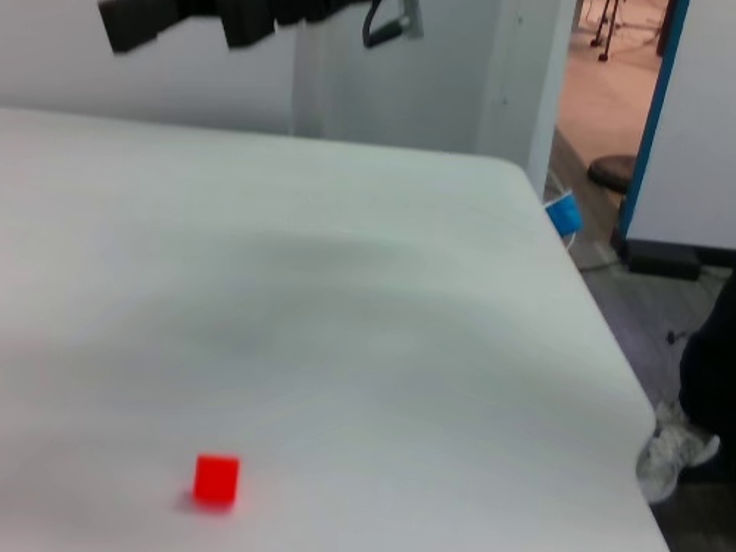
[request] Please verify whether the lens is less than 500mm from the red cube seen at (x=214, y=479).
[reply] yep
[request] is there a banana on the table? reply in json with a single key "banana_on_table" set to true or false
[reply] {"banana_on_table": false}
[request] Work out which of point (x=159, y=268) and point (x=175, y=99) is closer to the camera.
[reply] point (x=159, y=268)
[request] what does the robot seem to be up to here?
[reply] it looks like it's getting set to pick up a small block from the table.
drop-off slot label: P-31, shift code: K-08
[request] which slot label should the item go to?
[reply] slot P-31
[request] Depth estimate for point (x=417, y=465), please.
[reply] 369mm
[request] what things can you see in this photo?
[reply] a white table with a small red cube on it, dark gripper parts at the top, a blue face mask, and someone's shoe and dark trouser leg off to the right.
[request] distance camera point (x=99, y=64)
[reply] 758mm
